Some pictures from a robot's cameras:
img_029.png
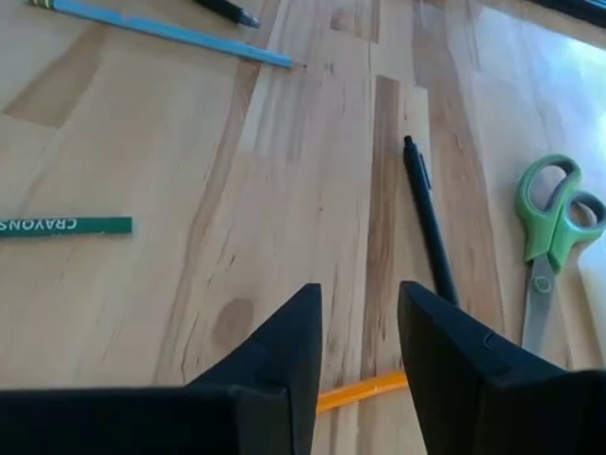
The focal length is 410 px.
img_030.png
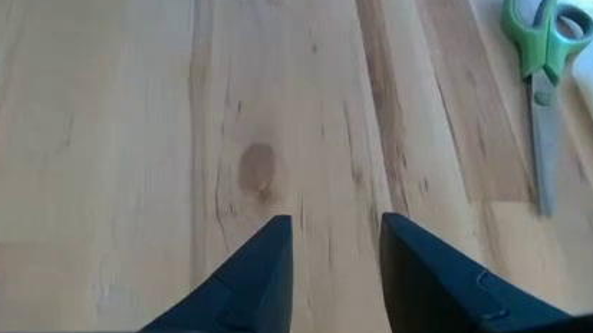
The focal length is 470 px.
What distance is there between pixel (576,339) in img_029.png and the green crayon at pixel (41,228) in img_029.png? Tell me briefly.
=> The distance is about 0.298 meters.
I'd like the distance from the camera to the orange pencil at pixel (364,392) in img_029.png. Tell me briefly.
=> Depth: 0.192 meters.
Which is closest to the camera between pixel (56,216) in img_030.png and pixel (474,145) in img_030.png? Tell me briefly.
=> That's pixel (56,216) in img_030.png.
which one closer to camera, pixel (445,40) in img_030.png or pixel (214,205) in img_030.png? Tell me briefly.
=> Pixel (214,205) in img_030.png is nearer.
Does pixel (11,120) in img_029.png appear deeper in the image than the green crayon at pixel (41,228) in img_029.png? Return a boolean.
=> True
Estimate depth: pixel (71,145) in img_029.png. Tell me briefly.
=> The depth is 0.225 meters.
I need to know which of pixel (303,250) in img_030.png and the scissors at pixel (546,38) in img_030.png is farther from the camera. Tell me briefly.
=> The scissors at pixel (546,38) in img_030.png lies farther out.
